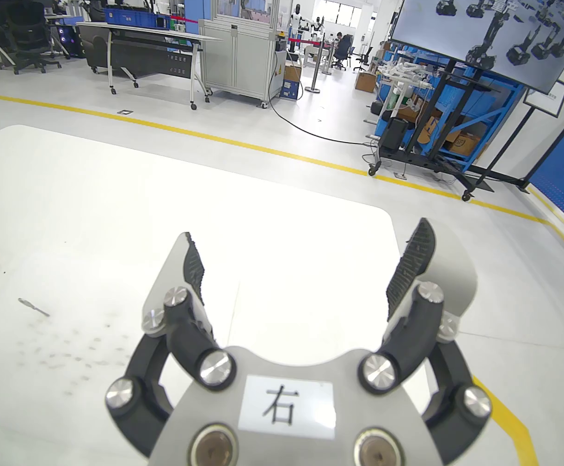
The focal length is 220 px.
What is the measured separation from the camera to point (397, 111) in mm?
2518

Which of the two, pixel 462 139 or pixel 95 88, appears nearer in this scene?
pixel 462 139

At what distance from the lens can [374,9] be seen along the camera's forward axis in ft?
15.468

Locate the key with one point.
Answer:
(33, 307)

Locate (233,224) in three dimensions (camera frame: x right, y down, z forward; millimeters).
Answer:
(-85, -17, 403)

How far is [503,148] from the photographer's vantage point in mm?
2006

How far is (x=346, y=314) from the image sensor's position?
31.8 cm

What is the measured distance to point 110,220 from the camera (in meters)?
0.366

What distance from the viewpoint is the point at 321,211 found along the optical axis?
0.463 metres

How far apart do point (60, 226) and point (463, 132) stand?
3335 mm

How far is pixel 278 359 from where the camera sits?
0.882 ft

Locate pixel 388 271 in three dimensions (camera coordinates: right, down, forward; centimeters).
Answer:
(18.9, 6.8, 38.1)

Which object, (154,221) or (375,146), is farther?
(375,146)

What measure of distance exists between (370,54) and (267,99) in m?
4.675

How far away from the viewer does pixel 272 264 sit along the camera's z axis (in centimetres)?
35.7

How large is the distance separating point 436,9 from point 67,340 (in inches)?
94.72

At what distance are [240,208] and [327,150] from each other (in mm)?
2114

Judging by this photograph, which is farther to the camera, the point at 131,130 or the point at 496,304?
the point at 131,130
